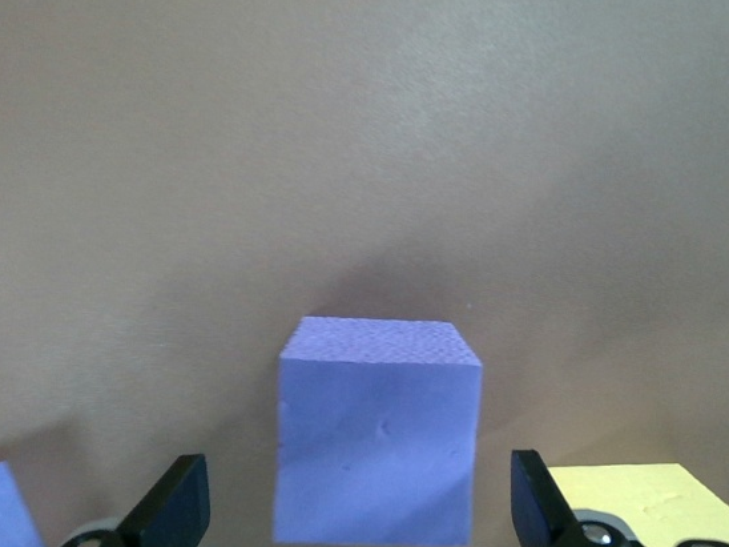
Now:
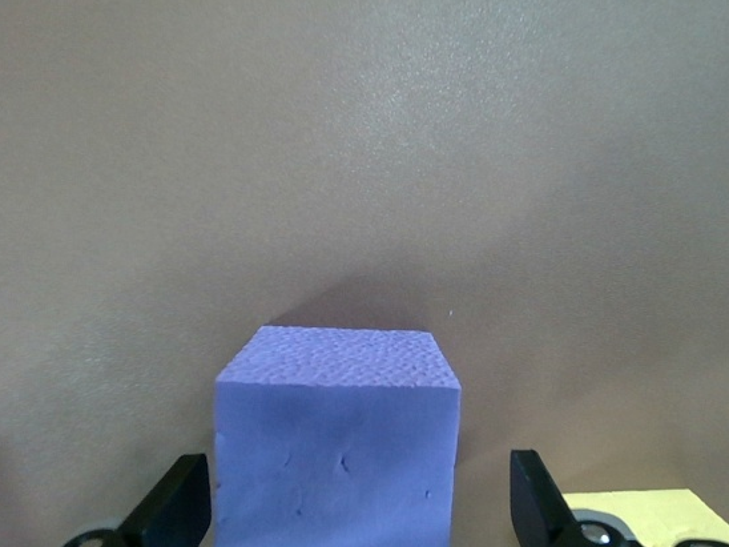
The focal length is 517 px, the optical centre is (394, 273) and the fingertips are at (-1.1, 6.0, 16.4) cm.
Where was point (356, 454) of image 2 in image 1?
[395, 420]
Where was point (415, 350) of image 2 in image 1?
[440, 337]
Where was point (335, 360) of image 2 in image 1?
[374, 343]
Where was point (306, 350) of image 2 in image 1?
[348, 336]
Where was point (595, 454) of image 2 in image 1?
[595, 430]
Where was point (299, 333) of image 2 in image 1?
[338, 322]
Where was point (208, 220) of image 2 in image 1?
[259, 224]
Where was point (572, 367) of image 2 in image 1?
[575, 354]
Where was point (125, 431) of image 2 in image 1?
[184, 408]
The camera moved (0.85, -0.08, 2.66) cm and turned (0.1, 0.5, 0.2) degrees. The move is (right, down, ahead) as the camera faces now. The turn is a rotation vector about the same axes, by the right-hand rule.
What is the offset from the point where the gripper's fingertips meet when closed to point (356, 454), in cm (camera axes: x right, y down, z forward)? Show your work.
Same point in image 1: (395, 420)
Lens distortion: small
Without the rotation = (395, 420) rotated by (-0.1, -0.5, -0.2) degrees = (391, 421)
Disparity in x = 391 - 356 = 35 px
Pixels from centre = 391 - 394 = -3 px
Depth = (focal length · move right - pixels from centre · move ahead) / disparity = (517 · 0.85 - (-3) · 2.66) / 35 = (439.45 - (-7.98)) / 35 = 447.43 / 35 = 12.8 cm
Right of the camera = (x - centre x) · depth / focal length = (356 - 394) · 12.8 / 517 = -0.9 cm
Down from the camera = (y - centre y) · depth / focal length = (454 - 273) · 12.8 / 517 = 4.5 cm
From the fingertips = (right, down, depth) - fingertips = (-0.9, 4.5, 12.8) - (-1.1, 6.0, 16.4) = (0.2, -1.5, -3.6) cm
Between the fingers? no
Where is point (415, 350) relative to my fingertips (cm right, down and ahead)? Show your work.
Same point in image 1: (440, 337)
Lens distortion: small
Without the rotation = (440, 337) rotated by (-0.1, -0.5, -0.2) degrees = (436, 338)
Disparity in x = 436 - 415 = 21 px
Pixels from centre = 436 - 394 = 42 px
Depth = (focal length · move right - pixels from centre · move ahead) / disparity = (517 · 0.85 - 42 · 2.66) / 21 = (439.45 - 111.72) / 21 = 327.73 / 21 = 15.6 cm
Right of the camera = (x - centre x) · depth / focal length = (415 - 394) · 15.6 / 517 = 0.6 cm
Down from the camera = (y - centre y) · depth / focal length = (350 - 273) · 15.6 / 517 = 2.3 cm
From the fingertips = (right, down, depth) - fingertips = (0.6, 2.3, 15.6) - (-1.1, 6.0, 16.4) = (1.7, -3.7, -0.8) cm
Between the fingers? no
